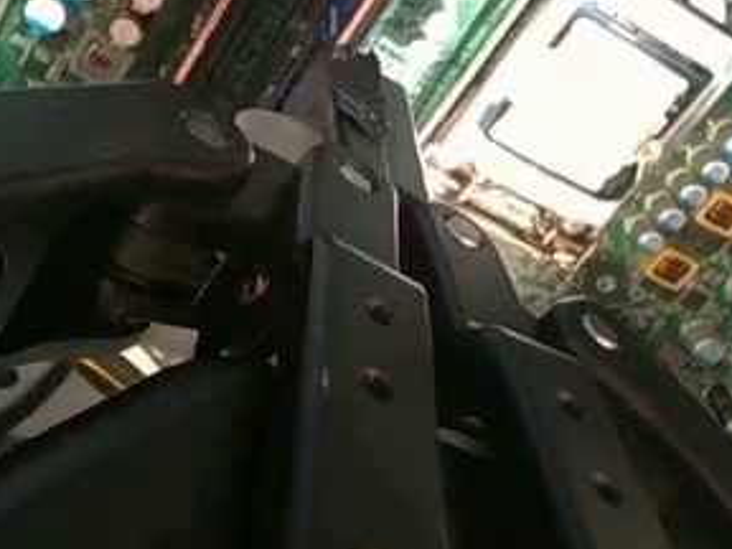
Query: From this vantage point, how far off is the point at <326, 379>? Give it in cm. Reply in plain English.
Result: I'd say 8.1 centimetres.
Query: What's the camera's distance to the point at <725, 395>? Give it in cm. Reply in plain English.
Result: Depth: 27.7 centimetres.
Query: How far is the point at <611, 331> from me, looking through this camera? Give it in cm. Reply in plain English.
Result: 12.1 centimetres, roughly.
Query: Pick the farther one: the point at <19, 24> or the point at <583, 397>. Reply in plain English.
Result: The more distant is the point at <19, 24>.
Query: Distance, the point at <19, 24> to the point at <583, 397>? Give it in cm. Reply in plain English.
Result: It comes to 15.5 centimetres.
Query: the depth at the point at <710, 486>? Give it in cm. Reply in plain English.
Result: Around 10.3 centimetres.
Query: Camera-to-point at <324, 184> range? Give it in cm. Reply in plain English.
Result: 11.5 centimetres, roughly.
Query: Quick check: how far is the point at <324, 184> from the point at <611, 331>? Give it in cm. Reply in plain English.
Result: That's roughly 3.8 centimetres.
